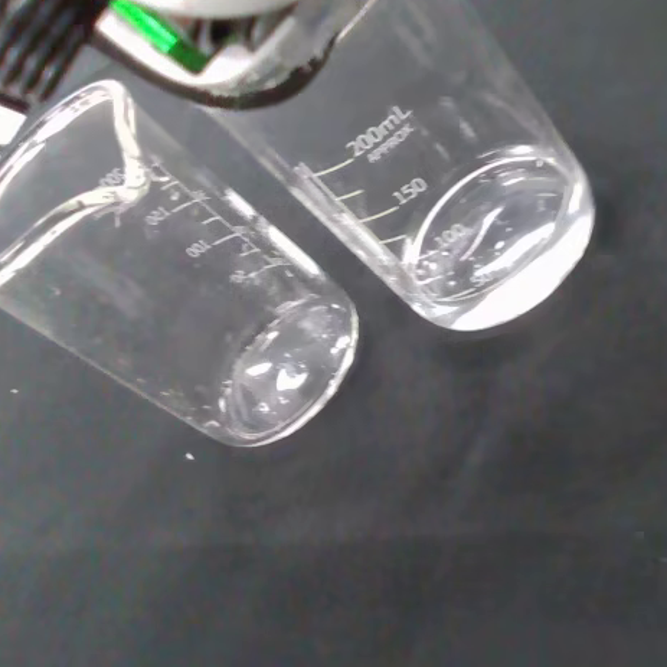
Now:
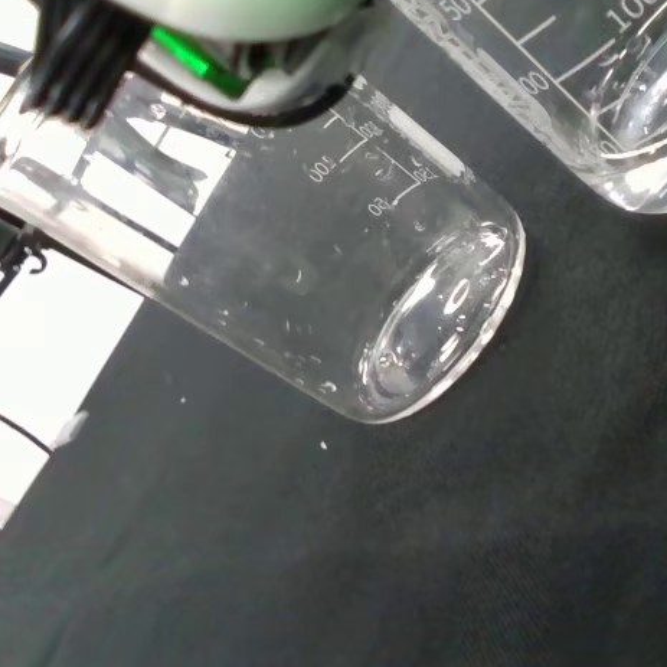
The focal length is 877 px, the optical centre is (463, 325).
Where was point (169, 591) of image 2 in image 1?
[42, 567]
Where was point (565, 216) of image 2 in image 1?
[386, 308]
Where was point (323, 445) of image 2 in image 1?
[189, 457]
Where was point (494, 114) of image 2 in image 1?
hidden
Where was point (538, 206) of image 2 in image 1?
[364, 293]
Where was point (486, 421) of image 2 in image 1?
[332, 456]
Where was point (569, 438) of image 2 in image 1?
[394, 476]
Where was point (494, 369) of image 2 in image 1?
[336, 418]
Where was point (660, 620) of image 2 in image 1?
[451, 589]
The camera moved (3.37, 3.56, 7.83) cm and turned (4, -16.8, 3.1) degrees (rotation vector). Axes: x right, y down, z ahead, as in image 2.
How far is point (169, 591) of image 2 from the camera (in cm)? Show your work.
Same point in image 1: (42, 567)
Lens distortion: small
Without the rotation = (42, 567) rotated by (-4, 16.8, -3.1) degrees = (335, 625)
Shift in x = 335 - 169 = 166 px
Pixels from centre = 335 - 463 = -128 px
Depth = (focal length * move right - pixels from centre * move ahead) / shift = (877 * 3.37 - (-128) * 7.83) / 166 = (2955.49 - (-1002.24)) / 166 = 3957.73 / 166 = 23.8 cm
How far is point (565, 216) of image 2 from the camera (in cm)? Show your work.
Same point in image 1: (386, 308)
Lens distortion: small
Without the rotation = (386, 308) rotated by (-4, 16.8, -3.1) degrees = (647, 367)
Shift in y = 367 - 216 = 151 px
Pixels from centre = 367 - 325 = 42 px
Depth = (focal length * move down - pixels from centre * move ahead) / shift = (877 * 3.56 - 42 * 7.83) / 151 = (3122.12 - 328.86) / 151 = 2793.26 / 151 = 18.5 cm
